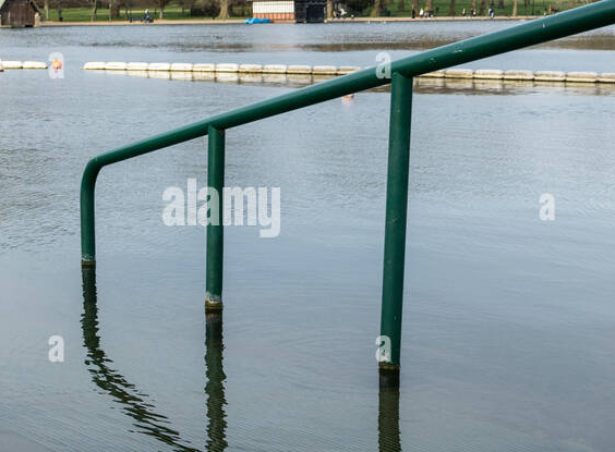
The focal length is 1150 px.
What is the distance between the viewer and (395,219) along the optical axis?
4841mm

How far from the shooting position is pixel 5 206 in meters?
9.66

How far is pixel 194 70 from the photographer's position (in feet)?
89.7

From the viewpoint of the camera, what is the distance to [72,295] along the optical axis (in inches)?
262

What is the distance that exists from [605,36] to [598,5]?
5797 cm

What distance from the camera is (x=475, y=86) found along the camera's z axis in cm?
2489

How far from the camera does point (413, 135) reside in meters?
15.9

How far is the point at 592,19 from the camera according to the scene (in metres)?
3.90

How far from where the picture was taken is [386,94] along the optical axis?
23176mm

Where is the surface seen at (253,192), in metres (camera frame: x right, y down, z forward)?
(-0.51, -0.31, 10.67)

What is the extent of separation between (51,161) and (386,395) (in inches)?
333

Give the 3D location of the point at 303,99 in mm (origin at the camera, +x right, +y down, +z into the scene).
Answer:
(-19, -551, 5035)

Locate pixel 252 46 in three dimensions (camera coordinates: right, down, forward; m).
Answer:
(-2.29, -7.39, 47.35)

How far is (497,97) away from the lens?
864 inches
